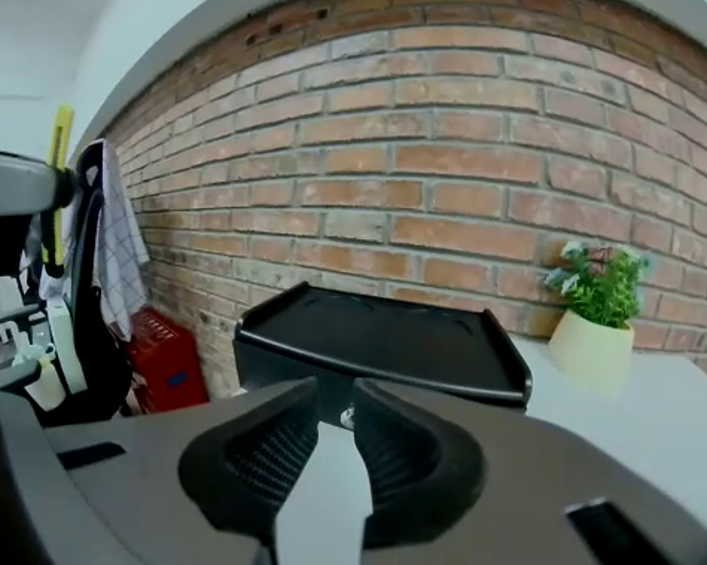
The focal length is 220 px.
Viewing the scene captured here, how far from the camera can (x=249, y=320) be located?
0.206m

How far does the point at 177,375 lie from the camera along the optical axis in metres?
0.628

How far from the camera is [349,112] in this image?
0.345 m

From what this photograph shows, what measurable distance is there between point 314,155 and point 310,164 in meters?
0.019

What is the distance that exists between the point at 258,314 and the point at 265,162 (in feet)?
1.209

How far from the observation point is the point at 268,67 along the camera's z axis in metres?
0.362

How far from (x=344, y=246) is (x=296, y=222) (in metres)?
0.113

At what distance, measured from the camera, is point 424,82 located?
29.4cm

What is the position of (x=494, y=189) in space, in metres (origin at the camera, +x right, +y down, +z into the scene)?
(0.224, -0.141, 0.311)

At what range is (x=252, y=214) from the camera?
0.467 metres

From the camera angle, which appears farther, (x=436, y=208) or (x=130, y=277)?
(x=130, y=277)

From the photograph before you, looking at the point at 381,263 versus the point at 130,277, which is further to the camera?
the point at 130,277

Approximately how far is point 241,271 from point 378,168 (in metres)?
0.397

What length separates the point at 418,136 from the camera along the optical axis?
0.324m

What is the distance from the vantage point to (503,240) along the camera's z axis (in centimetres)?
32.6

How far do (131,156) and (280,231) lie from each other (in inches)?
36.94

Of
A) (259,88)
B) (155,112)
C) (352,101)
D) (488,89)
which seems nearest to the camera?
(488,89)

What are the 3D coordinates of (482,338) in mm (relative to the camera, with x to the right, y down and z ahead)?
(133, 58, 216)

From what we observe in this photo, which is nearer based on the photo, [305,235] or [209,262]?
[305,235]

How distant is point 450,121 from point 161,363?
0.984 m

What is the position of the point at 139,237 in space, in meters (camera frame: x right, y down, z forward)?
(-0.738, -0.148, 0.571)

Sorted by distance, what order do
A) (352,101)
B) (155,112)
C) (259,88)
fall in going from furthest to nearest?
1. (155,112)
2. (259,88)
3. (352,101)

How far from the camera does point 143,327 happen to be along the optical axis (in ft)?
2.070
